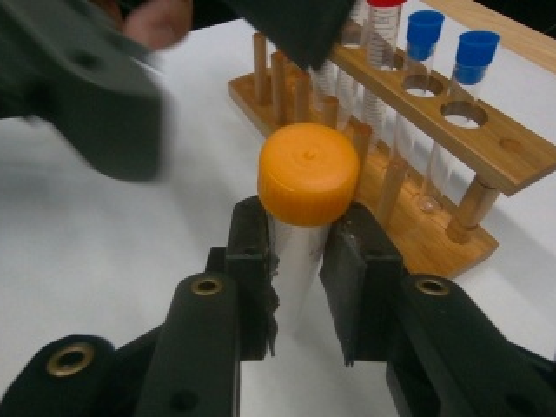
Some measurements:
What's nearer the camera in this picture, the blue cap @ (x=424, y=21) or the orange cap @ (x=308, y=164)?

The orange cap.

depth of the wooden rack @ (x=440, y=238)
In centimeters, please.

22.6 centimeters.

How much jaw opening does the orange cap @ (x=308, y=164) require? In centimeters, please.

1.7 centimeters.

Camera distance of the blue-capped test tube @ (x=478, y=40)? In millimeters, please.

165 millimeters.

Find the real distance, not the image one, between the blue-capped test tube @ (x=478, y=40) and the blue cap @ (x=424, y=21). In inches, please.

1.1 inches.

